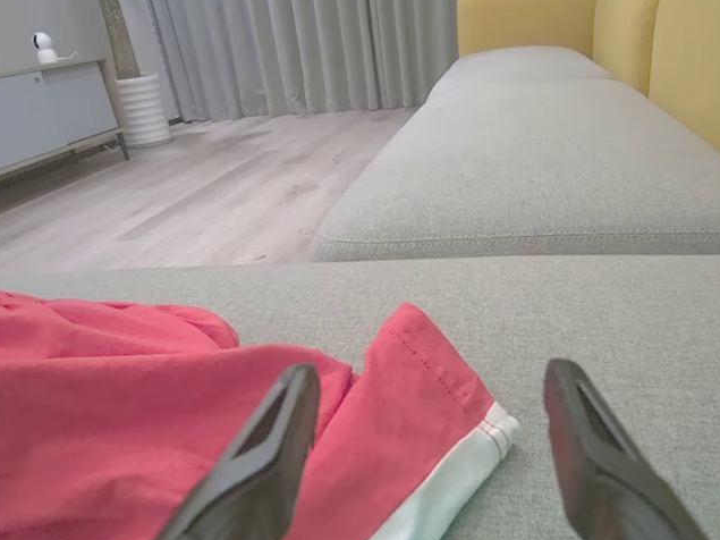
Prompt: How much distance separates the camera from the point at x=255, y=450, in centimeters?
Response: Around 8.5 cm.

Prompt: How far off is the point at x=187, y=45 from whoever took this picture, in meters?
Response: The camera is 3.956 m from the point at x=187, y=45.

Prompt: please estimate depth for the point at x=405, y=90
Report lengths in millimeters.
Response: 3726 mm or so.

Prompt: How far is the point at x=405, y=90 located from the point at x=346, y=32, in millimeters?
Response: Just about 494 mm.

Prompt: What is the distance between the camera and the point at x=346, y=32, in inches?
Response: I'd say 145.0 in.

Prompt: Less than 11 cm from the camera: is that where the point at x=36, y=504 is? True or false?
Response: False.

